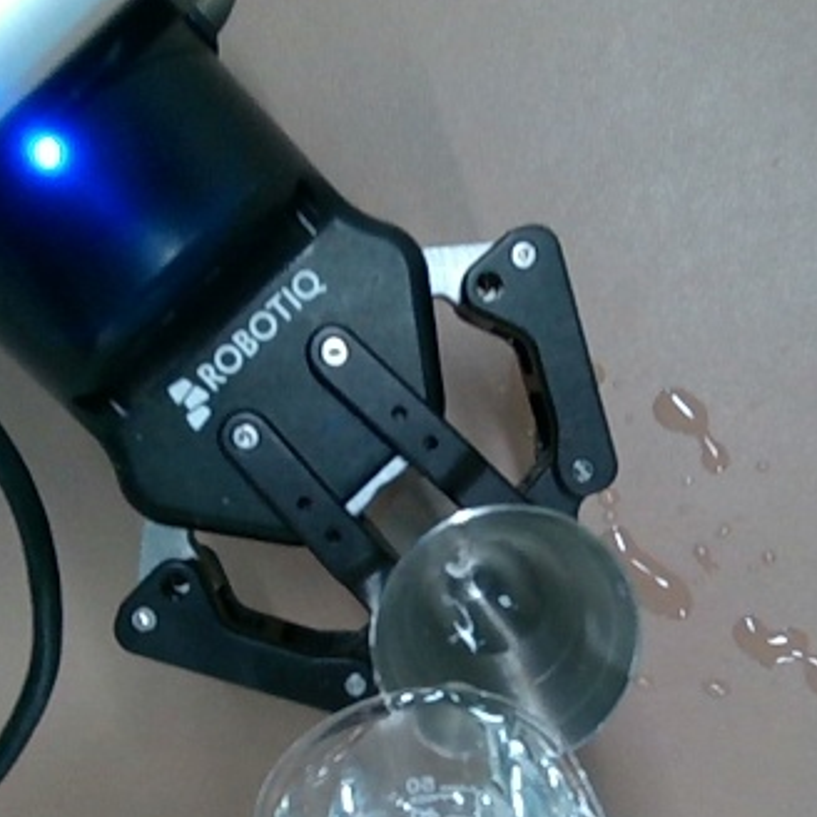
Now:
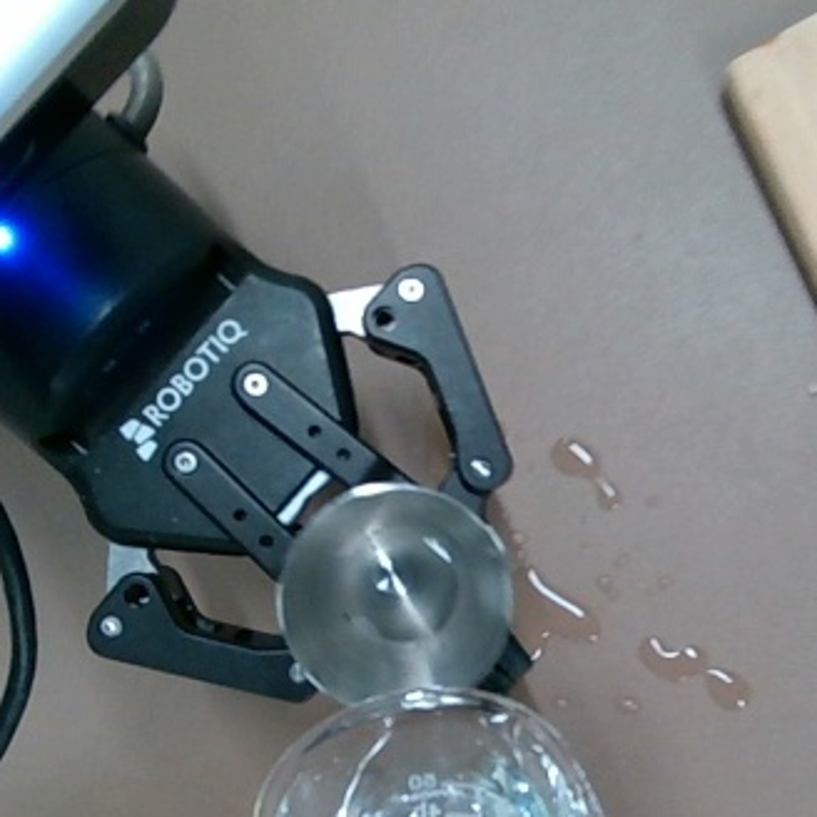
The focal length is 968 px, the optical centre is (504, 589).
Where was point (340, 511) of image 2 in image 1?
moved
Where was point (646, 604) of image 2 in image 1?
[745, 580]
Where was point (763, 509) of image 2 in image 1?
out of view
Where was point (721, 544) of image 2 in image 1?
out of view
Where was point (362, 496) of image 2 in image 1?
moved
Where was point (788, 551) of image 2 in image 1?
out of view
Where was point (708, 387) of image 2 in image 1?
out of view
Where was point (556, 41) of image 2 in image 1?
out of view
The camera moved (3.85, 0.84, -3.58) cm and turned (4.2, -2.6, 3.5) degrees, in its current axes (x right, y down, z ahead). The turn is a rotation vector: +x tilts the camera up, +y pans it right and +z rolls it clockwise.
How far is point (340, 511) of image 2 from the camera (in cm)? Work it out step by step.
Same point in image 1: it moved, so can't triangulate
Estimated depth ≈ 17.9 cm
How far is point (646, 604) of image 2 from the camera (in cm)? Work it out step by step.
Same point in image 1: (745, 580)
Lens distortion: small
With the camera's turn undone = (745, 580) rotated by (-4.2, 2.6, -3.5) degrees = (794, 635)
Disparity in x = 794 - 646 = 148 px
Pixels from centre = 794 - 504 = 290 px
Depth = (focal length × move right - pixels from centre × move ahead) / disparity = (968 × 3.85 - 290 × (-3.58)) / 148 = (3726.8 - (-1038.2)) / 148 = 4765 / 148 = 32.2 cm
